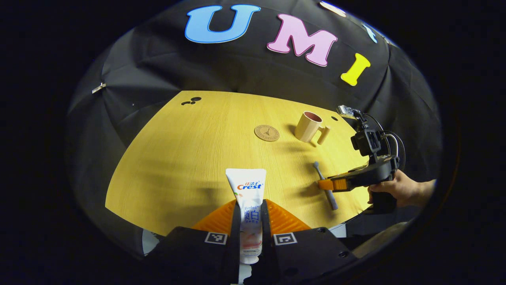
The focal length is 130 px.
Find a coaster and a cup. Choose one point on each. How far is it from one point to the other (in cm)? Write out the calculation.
Coaster: at (267, 133), depth ≈ 45.5 cm
Cup: at (308, 126), depth ≈ 40.9 cm
Difference across the image ≈ 14.7 cm
Depth difference = 45.5 - 40.9 = 4.6 cm
Total distance = √(difference across the image² + depth difference²) = √(14.7² + 4.6²) = 15.4 cm
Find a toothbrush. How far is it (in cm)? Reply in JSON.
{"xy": [321, 174], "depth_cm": 34.8}
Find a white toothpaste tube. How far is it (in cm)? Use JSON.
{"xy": [250, 186], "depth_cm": 11.8}
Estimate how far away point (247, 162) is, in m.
0.34
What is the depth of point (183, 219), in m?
0.19
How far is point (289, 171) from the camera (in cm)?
34.6
